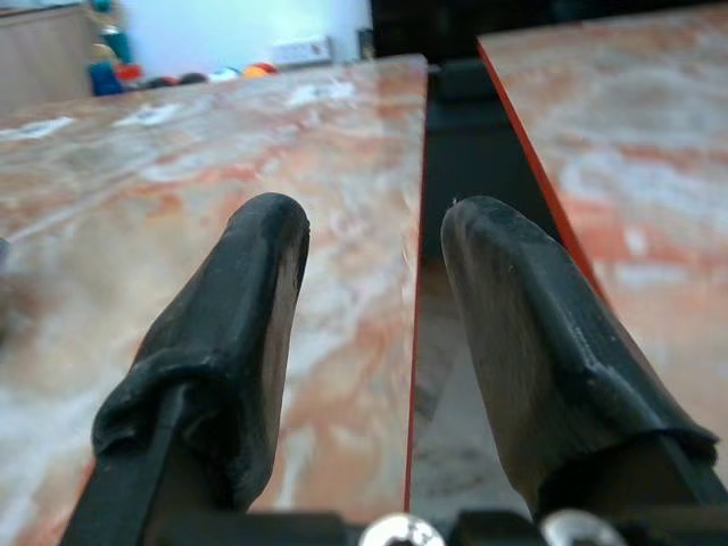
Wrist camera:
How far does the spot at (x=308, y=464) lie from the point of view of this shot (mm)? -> About 181 mm
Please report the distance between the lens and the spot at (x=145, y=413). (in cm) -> About 6.3 cm
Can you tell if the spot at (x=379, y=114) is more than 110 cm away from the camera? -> No
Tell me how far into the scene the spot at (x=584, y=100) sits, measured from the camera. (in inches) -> About 18.2 in
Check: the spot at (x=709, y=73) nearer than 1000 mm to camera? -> Yes
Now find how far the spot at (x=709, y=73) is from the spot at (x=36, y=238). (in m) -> About 0.680 m
